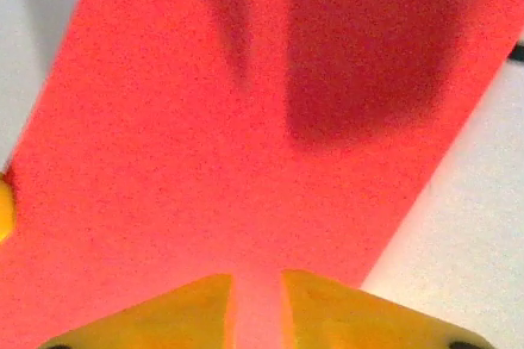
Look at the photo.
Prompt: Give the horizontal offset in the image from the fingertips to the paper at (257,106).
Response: Right by 0.1cm

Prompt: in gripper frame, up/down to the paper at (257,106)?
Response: Up by 2.5cm

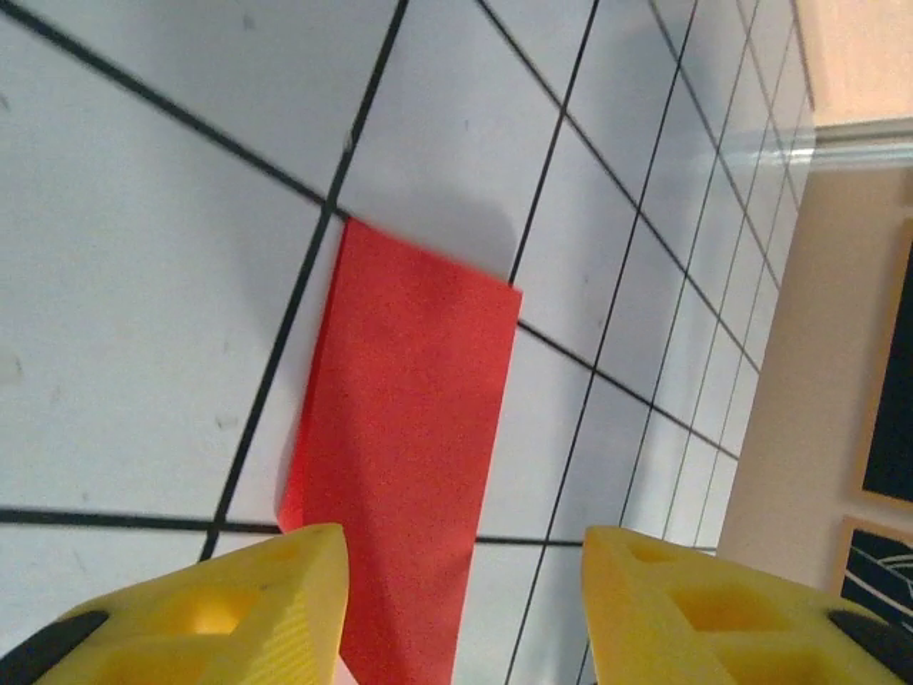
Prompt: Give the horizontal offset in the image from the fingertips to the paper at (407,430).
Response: Left by 2.0cm

